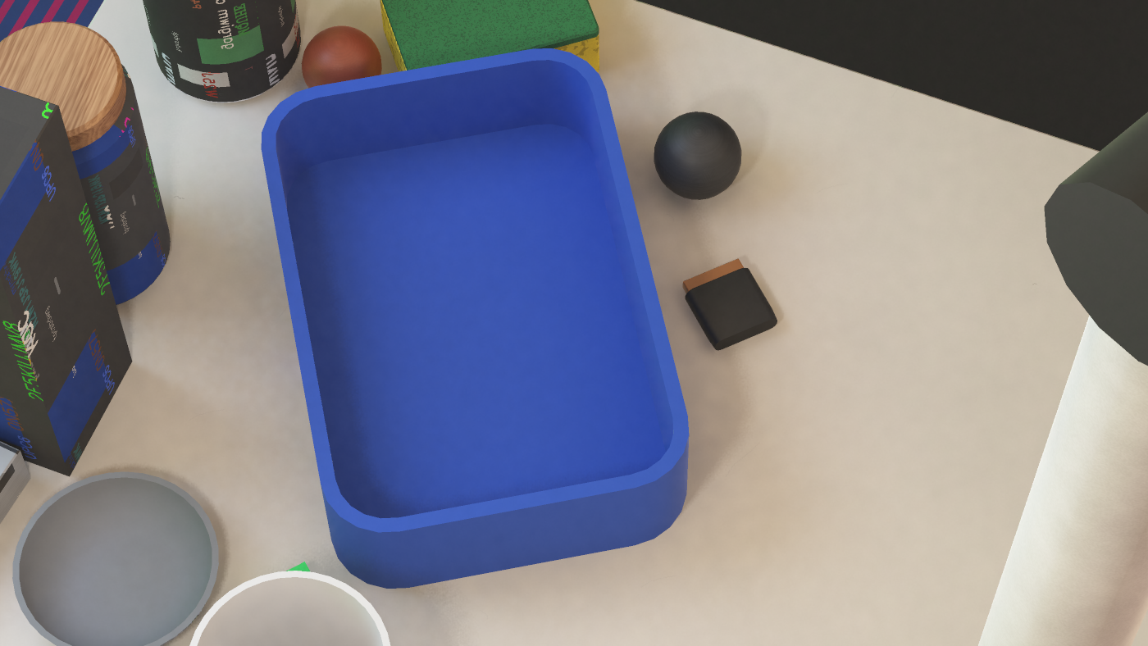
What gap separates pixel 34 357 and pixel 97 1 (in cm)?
112.2

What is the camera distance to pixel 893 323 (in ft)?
4.722

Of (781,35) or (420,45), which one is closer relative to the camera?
(420,45)

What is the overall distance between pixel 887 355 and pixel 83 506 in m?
0.384

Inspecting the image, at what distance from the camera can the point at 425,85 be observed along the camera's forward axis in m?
1.449

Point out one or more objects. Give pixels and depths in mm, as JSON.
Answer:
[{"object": "ball", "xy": [697, 155], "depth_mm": 1442}, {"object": "bin", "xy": [474, 319], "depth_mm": 1440}]

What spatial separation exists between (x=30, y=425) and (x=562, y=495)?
248mm

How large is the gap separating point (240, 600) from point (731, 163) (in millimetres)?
340

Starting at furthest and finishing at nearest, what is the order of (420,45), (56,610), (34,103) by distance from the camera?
(420,45) → (56,610) → (34,103)

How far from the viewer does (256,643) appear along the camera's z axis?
1314mm

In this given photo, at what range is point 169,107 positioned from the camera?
4.949 feet

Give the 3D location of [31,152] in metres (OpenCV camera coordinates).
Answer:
(-0.223, -0.070, 1.236)

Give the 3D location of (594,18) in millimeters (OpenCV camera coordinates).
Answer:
(10, -151, 1486)

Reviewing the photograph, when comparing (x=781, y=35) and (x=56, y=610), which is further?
(x=781, y=35)

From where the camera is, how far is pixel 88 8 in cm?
238.8

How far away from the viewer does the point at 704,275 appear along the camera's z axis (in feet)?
4.741

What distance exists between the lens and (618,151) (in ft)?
4.664

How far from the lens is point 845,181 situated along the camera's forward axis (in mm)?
1480
